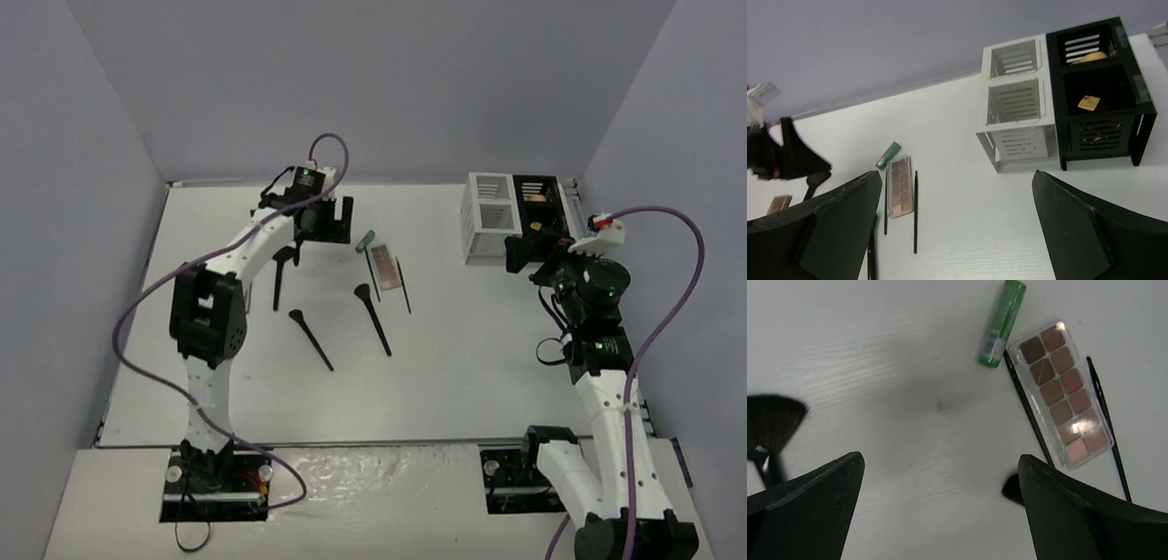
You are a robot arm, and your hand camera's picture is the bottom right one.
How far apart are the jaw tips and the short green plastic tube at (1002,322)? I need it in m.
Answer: approximately 0.134 m
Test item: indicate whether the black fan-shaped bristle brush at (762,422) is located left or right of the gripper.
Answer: left
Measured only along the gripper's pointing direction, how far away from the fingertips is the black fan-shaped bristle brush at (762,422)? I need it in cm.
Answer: approximately 6.0 cm
